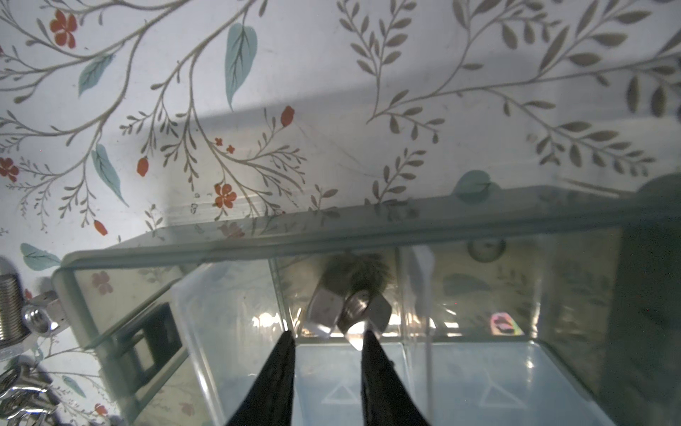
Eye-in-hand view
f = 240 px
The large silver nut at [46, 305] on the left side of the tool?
yes
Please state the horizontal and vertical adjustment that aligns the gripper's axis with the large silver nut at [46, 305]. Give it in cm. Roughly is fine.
18 cm left; 3 cm down
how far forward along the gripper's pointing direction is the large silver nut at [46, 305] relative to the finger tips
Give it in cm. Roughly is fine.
around 5 cm
